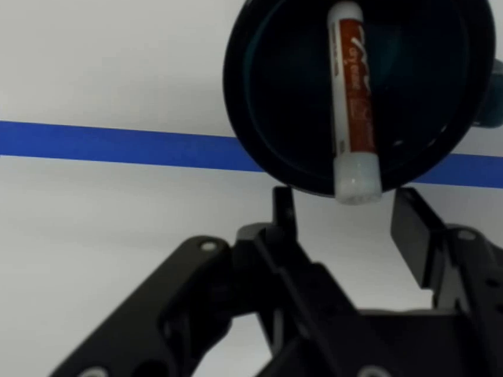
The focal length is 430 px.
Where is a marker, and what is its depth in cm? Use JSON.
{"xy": [357, 160], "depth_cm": 16.9}
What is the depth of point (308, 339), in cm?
8.2
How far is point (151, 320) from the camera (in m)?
0.090
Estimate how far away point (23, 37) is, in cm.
23.9
